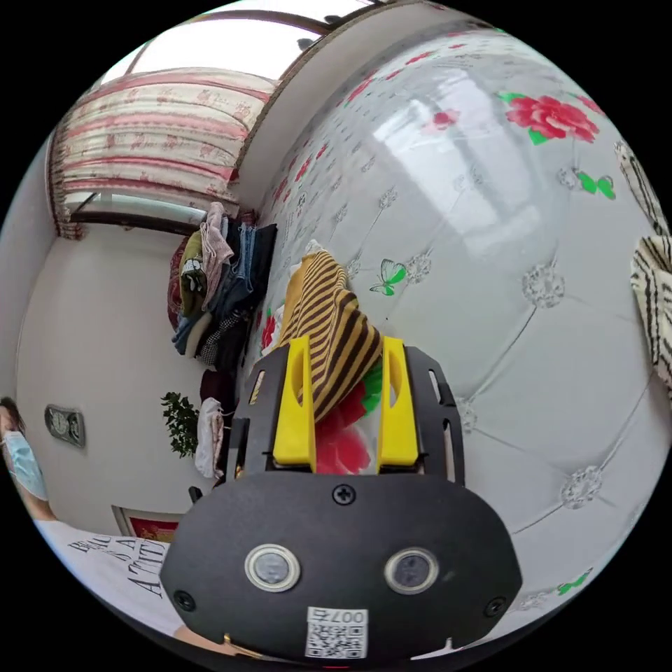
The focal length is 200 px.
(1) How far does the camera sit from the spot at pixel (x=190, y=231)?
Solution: The spot at pixel (x=190, y=231) sits about 154.5 centimetres away.
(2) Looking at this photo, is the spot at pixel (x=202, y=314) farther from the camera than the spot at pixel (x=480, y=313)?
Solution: yes
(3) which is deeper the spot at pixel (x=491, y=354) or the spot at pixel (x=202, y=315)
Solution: Looks like the spot at pixel (x=202, y=315).
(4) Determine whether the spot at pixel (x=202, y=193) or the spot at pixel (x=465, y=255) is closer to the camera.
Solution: The spot at pixel (x=465, y=255) is closer.
